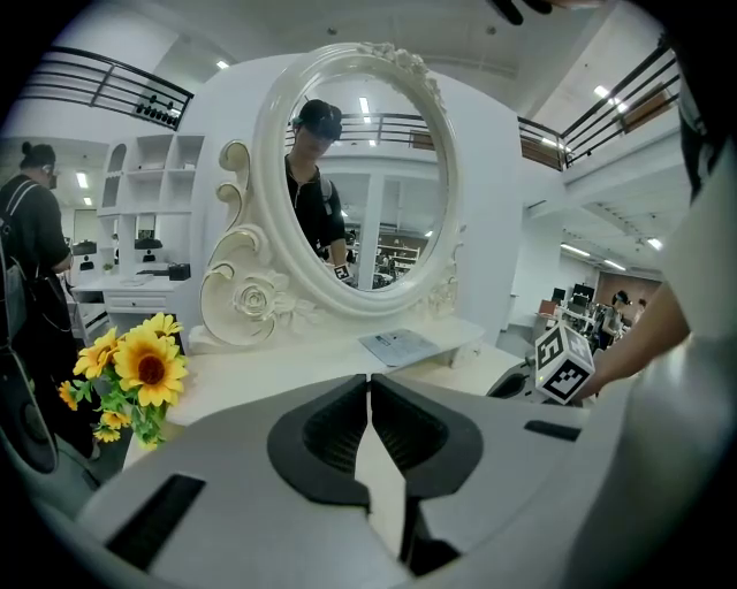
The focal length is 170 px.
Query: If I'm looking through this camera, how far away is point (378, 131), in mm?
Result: Depth: 2397 mm.
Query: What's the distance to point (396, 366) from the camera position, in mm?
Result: It's roughly 289 mm from the lens.
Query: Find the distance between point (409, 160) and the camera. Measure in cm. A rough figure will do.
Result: Somewhere near 240 cm.
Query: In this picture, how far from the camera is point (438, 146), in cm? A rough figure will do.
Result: 42 cm.
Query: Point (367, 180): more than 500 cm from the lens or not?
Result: No.
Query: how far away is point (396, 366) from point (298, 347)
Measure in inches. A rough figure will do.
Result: The distance is about 7 in.
